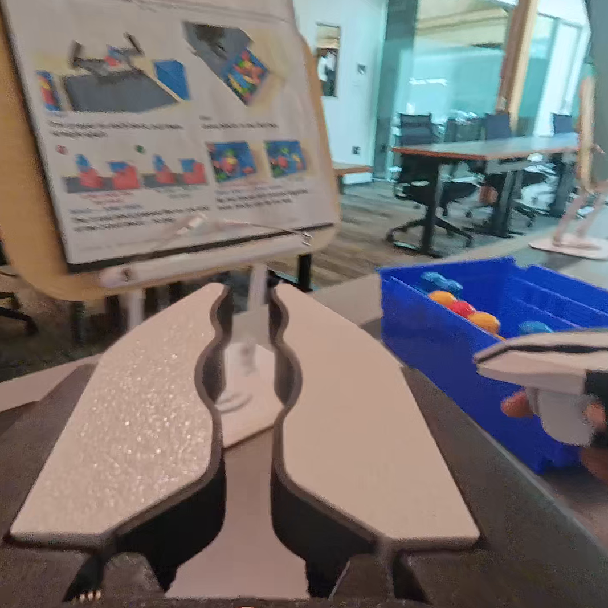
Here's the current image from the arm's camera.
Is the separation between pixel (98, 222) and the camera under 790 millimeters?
yes

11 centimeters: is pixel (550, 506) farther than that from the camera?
no

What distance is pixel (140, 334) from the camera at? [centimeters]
Roughly 9.9 centimeters from the viewpoint.

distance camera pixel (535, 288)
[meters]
0.640 meters from the camera.

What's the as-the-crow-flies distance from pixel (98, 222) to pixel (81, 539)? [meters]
Close to 0.336 meters.

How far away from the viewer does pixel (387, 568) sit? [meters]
0.061 meters, roughly.

